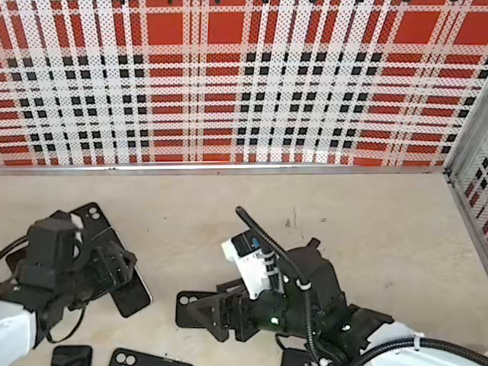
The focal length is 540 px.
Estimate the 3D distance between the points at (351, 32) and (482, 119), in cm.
35.7
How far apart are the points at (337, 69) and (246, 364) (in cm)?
61.7
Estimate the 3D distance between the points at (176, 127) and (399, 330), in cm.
74.0
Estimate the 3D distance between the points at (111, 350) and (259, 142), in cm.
60.0
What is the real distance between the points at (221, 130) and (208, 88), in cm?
12.6
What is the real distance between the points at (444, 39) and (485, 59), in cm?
10.4
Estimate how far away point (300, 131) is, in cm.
122.7
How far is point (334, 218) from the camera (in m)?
1.145
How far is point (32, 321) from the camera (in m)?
0.615
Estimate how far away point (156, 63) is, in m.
1.076
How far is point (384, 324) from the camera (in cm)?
62.8
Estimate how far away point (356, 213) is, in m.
1.166
